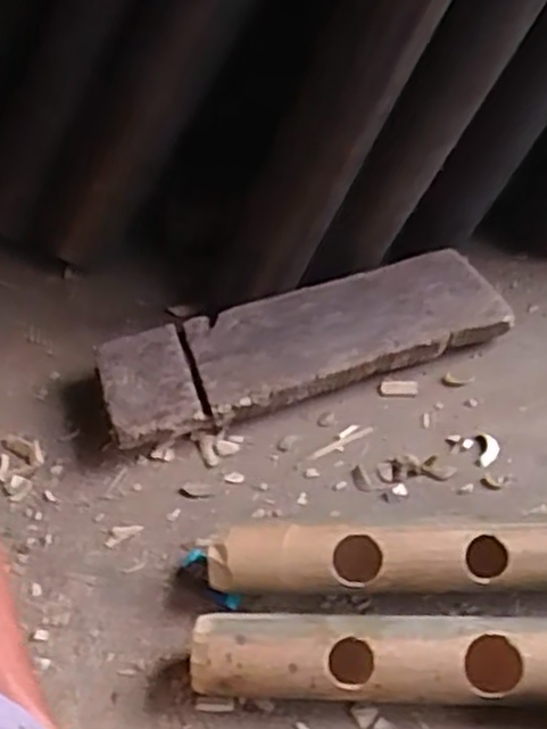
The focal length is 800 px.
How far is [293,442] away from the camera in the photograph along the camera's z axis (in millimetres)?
638

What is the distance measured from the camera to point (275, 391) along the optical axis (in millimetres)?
629

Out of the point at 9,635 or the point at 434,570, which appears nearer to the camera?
the point at 9,635

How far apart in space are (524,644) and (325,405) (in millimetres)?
254

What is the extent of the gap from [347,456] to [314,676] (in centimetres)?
19.0

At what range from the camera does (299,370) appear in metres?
0.63

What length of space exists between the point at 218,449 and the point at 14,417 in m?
0.19

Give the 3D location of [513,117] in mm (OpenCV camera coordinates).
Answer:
(198, -203, 647)

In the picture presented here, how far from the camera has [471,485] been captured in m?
0.59

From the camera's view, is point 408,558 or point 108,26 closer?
point 408,558

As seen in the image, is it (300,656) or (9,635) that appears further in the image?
(300,656)

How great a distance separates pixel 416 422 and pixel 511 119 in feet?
0.86

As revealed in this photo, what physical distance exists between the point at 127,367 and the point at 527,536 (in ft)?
1.08

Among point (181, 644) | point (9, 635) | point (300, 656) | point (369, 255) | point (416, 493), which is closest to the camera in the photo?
point (9, 635)

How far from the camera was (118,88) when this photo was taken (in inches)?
30.05

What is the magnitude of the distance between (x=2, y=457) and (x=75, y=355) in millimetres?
121

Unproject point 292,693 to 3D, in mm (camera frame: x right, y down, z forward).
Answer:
(11, 193, 472)

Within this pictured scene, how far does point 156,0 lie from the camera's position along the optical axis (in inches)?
26.59

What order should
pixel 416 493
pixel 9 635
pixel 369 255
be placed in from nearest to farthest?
pixel 9 635 → pixel 416 493 → pixel 369 255

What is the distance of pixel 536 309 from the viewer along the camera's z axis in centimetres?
70.5

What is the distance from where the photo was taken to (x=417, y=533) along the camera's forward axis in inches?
20.21

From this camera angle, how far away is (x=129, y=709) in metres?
0.50

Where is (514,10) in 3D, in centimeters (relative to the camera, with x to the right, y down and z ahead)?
(16.1, -23.7, 52.5)
